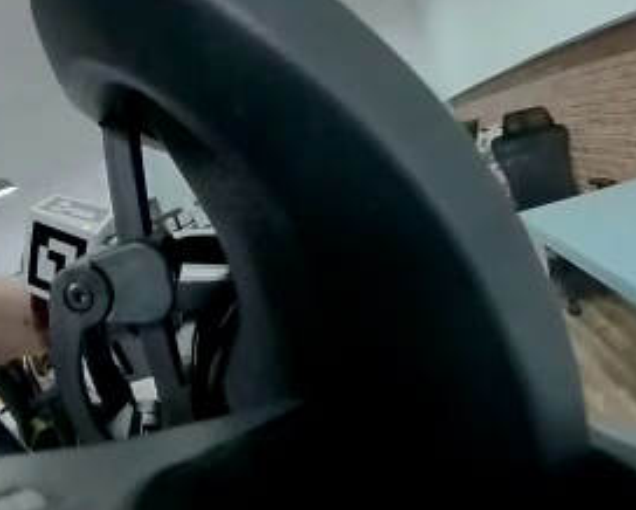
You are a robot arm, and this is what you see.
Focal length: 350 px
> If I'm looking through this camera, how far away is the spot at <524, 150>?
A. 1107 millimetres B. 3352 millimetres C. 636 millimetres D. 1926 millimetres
D.
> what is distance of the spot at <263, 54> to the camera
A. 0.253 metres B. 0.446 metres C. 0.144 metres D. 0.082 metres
D.
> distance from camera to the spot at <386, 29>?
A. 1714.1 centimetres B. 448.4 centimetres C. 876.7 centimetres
B.
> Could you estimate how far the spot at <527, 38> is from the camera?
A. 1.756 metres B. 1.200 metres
A.
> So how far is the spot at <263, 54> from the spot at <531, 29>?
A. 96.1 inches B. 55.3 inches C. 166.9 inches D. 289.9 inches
A.
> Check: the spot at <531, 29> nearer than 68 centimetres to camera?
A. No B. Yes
A.
